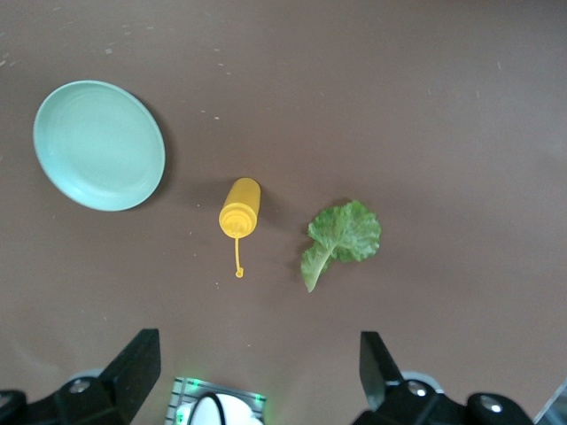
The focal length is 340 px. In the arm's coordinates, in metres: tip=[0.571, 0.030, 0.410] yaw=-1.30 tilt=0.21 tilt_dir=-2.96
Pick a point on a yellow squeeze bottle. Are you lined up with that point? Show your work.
Yellow squeeze bottle: pixel (239, 212)
Spot straight below the gripper: (280, 168)
Gap right in the image: about -0.048 m
Gap up in the image: about -0.024 m
Image right, in the arm's axes = (cos(yaw), sin(yaw)) = (cos(-1.30), sin(-1.30)) = (0.267, -0.964)
Image up, in the arm's axes = (-sin(yaw), cos(yaw)) = (0.964, 0.267)
Move = gap right * image right + gap up * image up = -0.048 * (0.267, -0.964) + (-0.024) * (0.964, 0.267) = (-0.036, 0.040) m
Target = tip + move = (0.571, 0.030) + (-0.036, 0.040) = (0.535, 0.070) m
Length of the move = sqrt((-0.036)^2 + 0.040^2) = 0.054 m
Lined up (within 0.02 m)? 0.054 >= 0.02, so no
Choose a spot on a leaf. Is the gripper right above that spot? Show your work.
Leaf: pixel (345, 232)
Spot straight below the gripper: (280, 168)
Gap right in the image: about 0.106 m
Gap up in the image: about -0.104 m
Image right, in the arm's axes = (cos(yaw), sin(yaw)) = (cos(-1.30), sin(-1.30)) = (0.267, -0.964)
Image up, in the arm's axes = (-sin(yaw), cos(yaw)) = (0.964, 0.267)
Move = gap right * image right + gap up * image up = 0.106 * (0.267, -0.964) + (-0.104) * (0.964, 0.267) = (-0.072, -0.130) m
Target = tip + move = (0.571, 0.030) + (-0.072, -0.130) = (0.499, -0.100) m
Length of the move = sqrt((-0.072)^2 + (-0.130)^2) = 0.149 m
Lined up (within 0.02 m)? 0.149 >= 0.02, so no
